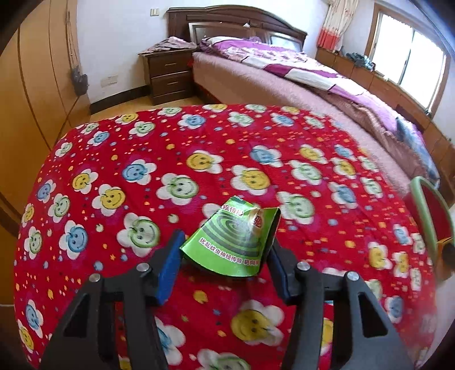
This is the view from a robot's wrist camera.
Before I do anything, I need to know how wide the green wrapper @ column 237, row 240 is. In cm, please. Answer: 4.6 cm.
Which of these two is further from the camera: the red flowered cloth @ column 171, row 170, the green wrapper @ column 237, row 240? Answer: The red flowered cloth.
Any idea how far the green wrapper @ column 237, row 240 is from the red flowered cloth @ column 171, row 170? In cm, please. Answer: 10.7 cm.
